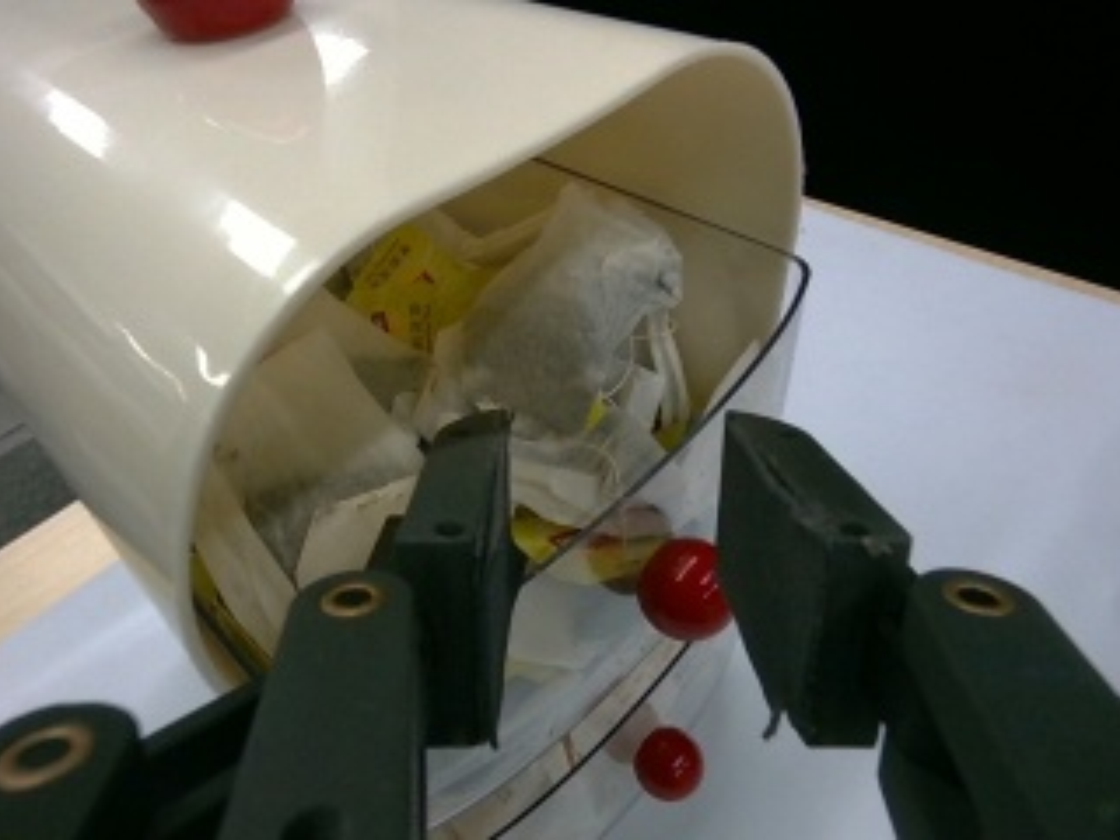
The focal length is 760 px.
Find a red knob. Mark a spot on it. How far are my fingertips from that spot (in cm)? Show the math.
Where the fingertips would meet: at (621, 470), depth ≈ 11.4 cm
Red knob: at (684, 603), depth ≈ 10.3 cm
Forward = object depth − fingertip depth = 10.3 − 11.4 = -1.1 cm
Right of the fingertips ≈ 0.8 cm
Down from the fingertips ≈ 1.7 cm
Distance = √(forward² + right² + down²) = √((-1.1)² + 0.8² + 1.7²) = 2.2 cm
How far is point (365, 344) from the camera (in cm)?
18.9
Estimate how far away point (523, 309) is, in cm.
15.6
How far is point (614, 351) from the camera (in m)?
0.154
